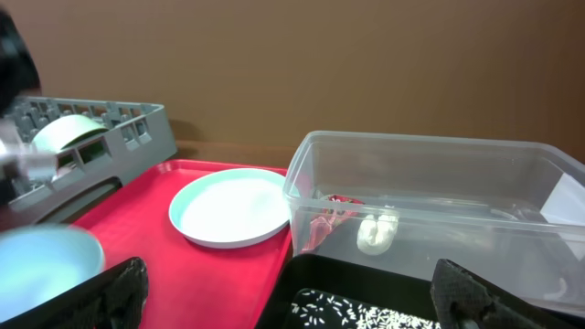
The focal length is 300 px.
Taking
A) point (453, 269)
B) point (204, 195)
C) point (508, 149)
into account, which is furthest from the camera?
point (204, 195)

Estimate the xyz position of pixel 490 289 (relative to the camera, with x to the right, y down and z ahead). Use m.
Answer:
(0.048, 0.030, 0.071)

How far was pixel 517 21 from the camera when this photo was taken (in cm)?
45.8

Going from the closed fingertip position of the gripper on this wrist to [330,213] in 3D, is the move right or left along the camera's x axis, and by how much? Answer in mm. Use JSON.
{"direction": "right", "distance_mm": 38}

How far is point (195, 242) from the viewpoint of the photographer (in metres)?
0.374

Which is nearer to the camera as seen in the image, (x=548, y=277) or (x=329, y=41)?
(x=548, y=277)

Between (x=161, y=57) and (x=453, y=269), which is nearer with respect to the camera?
(x=453, y=269)

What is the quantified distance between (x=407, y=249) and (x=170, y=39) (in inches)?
23.13

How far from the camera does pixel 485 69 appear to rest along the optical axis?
1.634 feet

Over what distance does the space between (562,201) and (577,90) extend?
272 millimetres

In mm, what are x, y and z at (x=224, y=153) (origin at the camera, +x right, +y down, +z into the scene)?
(-138, -22, 628)

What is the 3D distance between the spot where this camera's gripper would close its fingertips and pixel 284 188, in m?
0.205

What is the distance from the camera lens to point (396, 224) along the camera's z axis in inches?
10.60

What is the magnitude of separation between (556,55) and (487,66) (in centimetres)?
9.4

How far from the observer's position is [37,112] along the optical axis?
27.89 inches

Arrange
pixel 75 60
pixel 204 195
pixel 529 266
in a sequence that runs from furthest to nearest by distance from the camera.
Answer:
1. pixel 75 60
2. pixel 204 195
3. pixel 529 266

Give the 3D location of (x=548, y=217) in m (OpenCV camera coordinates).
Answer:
(0.317, 0.065, 0.359)

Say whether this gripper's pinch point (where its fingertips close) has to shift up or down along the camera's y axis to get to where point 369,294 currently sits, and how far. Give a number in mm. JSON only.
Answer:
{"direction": "down", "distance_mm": 94}

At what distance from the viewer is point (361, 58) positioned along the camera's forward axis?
1.764 ft

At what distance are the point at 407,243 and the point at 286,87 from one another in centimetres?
40.8

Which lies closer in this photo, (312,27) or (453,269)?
(453,269)

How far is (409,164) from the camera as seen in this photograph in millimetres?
421

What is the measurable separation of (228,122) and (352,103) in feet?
0.894

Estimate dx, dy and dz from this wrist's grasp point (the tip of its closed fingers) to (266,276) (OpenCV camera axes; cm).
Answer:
(-2.6, 9.0, 23.3)

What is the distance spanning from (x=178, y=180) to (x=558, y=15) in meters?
0.657

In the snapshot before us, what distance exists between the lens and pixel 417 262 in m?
0.282

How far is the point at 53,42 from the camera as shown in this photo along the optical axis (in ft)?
2.202
